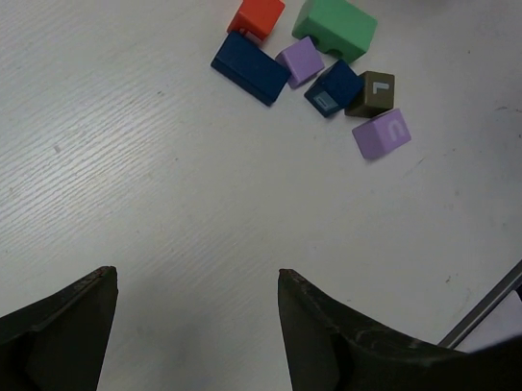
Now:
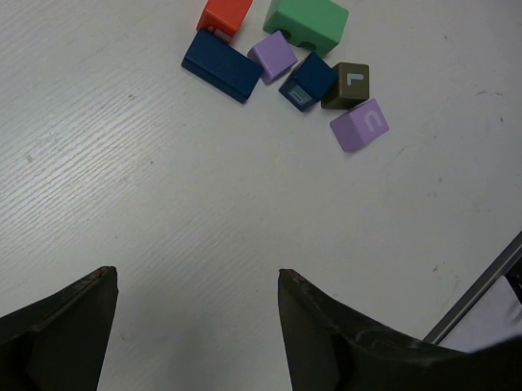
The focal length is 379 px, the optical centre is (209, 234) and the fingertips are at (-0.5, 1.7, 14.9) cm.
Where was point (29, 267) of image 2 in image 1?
[50, 257]
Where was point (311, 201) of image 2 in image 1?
[330, 206]
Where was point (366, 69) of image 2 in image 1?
[392, 79]
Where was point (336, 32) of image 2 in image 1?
[365, 41]
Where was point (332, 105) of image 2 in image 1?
[355, 112]
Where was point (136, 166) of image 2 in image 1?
[161, 162]
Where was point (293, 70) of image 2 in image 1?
[320, 76]
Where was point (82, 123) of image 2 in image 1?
[110, 117]
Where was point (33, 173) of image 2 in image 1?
[60, 163]
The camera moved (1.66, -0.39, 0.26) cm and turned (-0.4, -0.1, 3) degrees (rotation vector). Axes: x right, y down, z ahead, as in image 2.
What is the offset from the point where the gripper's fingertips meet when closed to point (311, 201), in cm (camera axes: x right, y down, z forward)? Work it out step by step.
In image 1: (330, 206)
Lens distortion: small
Corrected for the turn = (330, 206) rotated by (0.4, 0.1, -3) degrees = (329, 197)
Shift in x = 329 - 311 = 18 px
Pixels from centre = 329 - 209 = 120 px
Depth = (focal length × move right - pixels from centre × move ahead) / shift = (379 × 1.66 - 120 × 0.26) / 18 = (629.14 - 31.2) / 18 = 597.94 / 18 = 33.2 cm
Right of the camera = (x - centre x) × depth / focal length = (311 - 209) × 33.2 / 379 = 8.9 cm
Down from the camera = (y - centre y) × depth / focal length = (201 - 234) × 33.2 / 379 = -2.9 cm
From the fingertips = (right, down, depth) - fingertips = (8.9, -2.9, 33.2) - (-0.5, 1.7, 14.9) = (9.4, -4.6, 18.3) cm
Is that point where the fingertips would close? no
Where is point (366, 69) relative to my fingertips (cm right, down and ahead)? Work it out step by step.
In image 1: (392, 79)
Lens distortion: small
Corrected for the turn = (392, 79) rotated by (0.4, 0.1, -3) degrees = (385, 66)
Shift in x = 385 - 366 = 19 px
Pixels from centre = 385 - 209 = 176 px
Depth = (focal length × move right - pixels from centre × move ahead) / shift = (379 × 1.66 - 176 × 0.26) / 19 = (629.14 - 45.76) / 19 = 583.38 / 19 = 30.7 cm
Right of the camera ≈ 12.9 cm
Down from the camera ≈ -13.5 cm
From the fingertips = (right, down, depth) - fingertips = (12.9, -13.5, 30.7) - (-0.5, 1.7, 14.9) = (13.4, -15.2, 15.8) cm
Is that point where the fingertips would close? no
